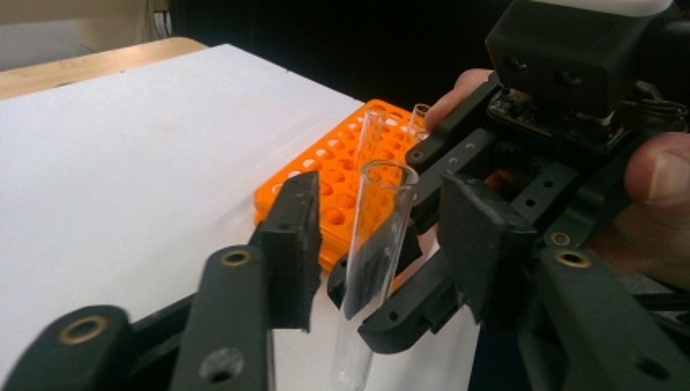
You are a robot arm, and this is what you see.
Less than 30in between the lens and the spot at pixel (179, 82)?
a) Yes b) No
a
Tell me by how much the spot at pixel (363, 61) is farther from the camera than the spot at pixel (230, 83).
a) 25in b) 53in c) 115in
a
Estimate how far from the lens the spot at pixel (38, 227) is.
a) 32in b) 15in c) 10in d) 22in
c
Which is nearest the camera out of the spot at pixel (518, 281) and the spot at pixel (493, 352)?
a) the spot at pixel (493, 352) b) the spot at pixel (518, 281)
b
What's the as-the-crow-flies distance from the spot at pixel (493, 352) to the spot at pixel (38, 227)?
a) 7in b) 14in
b
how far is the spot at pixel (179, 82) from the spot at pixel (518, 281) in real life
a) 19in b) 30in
a
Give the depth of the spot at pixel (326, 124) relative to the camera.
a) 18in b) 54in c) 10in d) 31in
a
